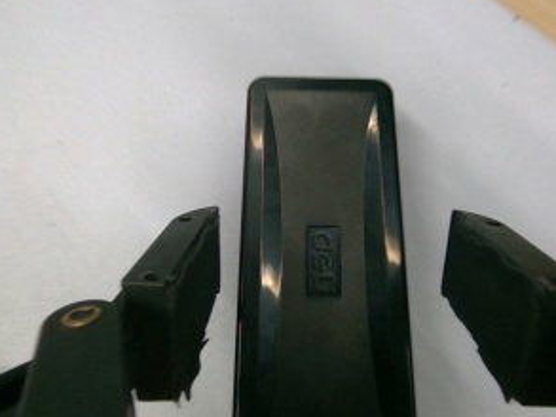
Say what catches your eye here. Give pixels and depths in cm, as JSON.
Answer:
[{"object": "eraser", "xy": [321, 264], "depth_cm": 10.7}]

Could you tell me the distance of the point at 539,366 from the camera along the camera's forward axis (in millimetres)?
61

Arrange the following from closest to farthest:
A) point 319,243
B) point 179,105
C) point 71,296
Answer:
point 319,243
point 71,296
point 179,105

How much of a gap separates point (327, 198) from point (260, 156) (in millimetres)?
24

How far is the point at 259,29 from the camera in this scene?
17.8 cm

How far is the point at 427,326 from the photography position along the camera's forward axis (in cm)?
14.0

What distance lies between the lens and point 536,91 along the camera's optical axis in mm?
167

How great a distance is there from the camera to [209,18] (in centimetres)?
18.0

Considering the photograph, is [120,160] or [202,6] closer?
[120,160]

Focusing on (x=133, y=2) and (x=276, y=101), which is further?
(x=133, y=2)

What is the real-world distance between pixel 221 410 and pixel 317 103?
0.10m

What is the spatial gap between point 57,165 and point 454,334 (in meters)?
0.16

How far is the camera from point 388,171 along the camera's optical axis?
0.13 metres

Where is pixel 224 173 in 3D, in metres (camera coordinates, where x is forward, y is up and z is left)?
(0.158, 0.013, 0.020)

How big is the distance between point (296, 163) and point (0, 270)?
0.11 m

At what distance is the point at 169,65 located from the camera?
17.3cm

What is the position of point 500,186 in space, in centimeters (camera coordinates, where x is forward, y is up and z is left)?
(15.5, 0.8, -8.5)

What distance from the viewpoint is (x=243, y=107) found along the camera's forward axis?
0.17 m
